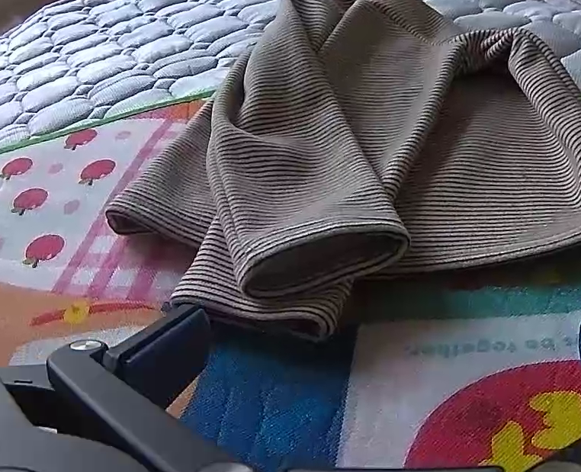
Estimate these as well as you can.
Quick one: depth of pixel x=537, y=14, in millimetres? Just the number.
536
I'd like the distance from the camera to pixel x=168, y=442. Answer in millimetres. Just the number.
70
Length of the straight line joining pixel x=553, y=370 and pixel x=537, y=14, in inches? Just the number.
18.0
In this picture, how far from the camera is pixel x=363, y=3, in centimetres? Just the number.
47.1
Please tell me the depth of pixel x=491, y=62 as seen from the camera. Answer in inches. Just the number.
15.9
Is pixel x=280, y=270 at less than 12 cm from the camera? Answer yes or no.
no
